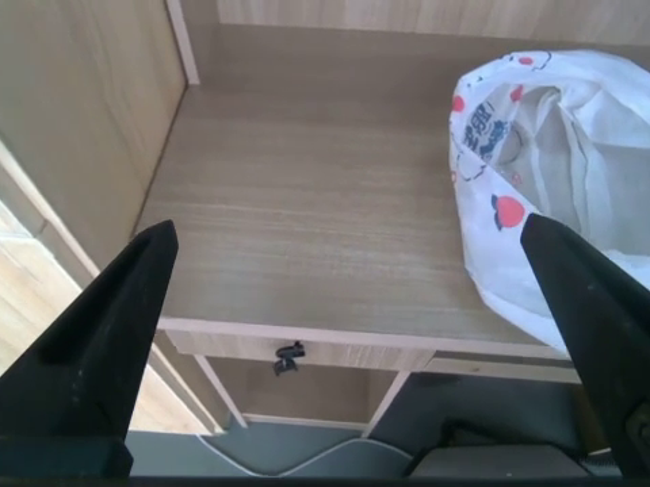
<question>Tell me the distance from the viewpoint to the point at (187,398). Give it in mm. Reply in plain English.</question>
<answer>The depth of the point at (187,398) is 702 millimeters.</answer>
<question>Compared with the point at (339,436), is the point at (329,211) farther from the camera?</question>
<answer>No</answer>
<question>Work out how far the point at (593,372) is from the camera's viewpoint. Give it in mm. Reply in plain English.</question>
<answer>The depth at the point at (593,372) is 98 millimeters.</answer>
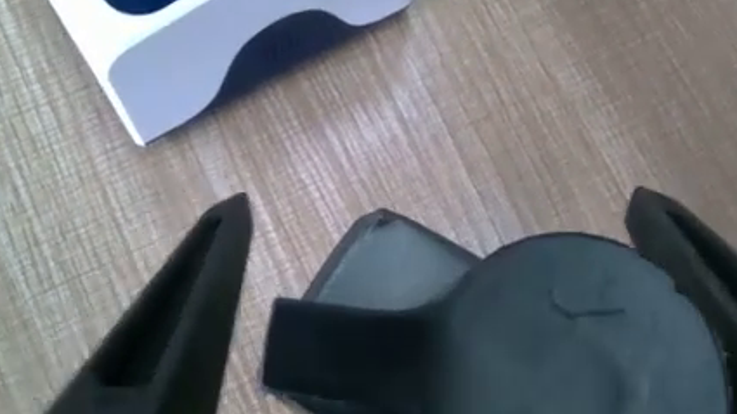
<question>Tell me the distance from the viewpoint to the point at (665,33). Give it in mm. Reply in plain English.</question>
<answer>The depth of the point at (665,33) is 213 millimeters.</answer>
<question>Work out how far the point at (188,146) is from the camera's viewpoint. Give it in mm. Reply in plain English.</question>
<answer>The depth at the point at (188,146) is 193 millimeters.</answer>
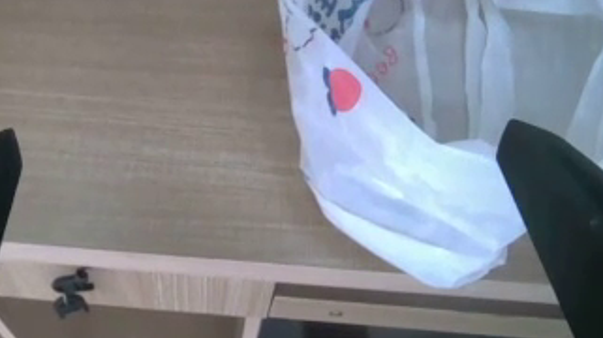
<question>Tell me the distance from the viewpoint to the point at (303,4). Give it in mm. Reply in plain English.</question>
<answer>The depth of the point at (303,4) is 467 millimeters.</answer>
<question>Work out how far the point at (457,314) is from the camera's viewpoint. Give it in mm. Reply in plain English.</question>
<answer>The depth at the point at (457,314) is 530 millimeters.</answer>
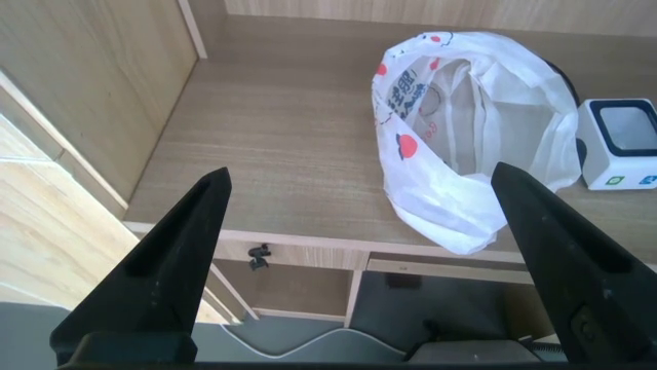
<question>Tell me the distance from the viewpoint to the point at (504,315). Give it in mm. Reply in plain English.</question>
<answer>The depth of the point at (504,315) is 1058 millimeters.</answer>
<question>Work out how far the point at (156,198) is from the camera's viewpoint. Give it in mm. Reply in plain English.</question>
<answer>The depth at the point at (156,198) is 429 millimeters.</answer>
